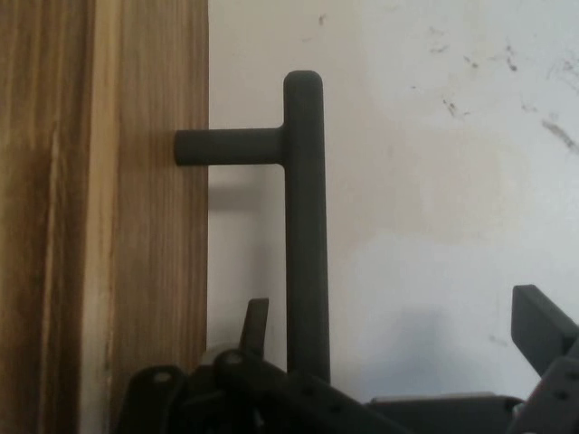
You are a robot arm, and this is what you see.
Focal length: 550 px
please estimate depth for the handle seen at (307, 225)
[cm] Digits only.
18.9
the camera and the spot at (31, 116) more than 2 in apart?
Yes.
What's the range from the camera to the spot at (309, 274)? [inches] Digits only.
7.3
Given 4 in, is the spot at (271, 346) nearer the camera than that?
No.
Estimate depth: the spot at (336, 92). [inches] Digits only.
10.8
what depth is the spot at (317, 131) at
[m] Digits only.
0.195
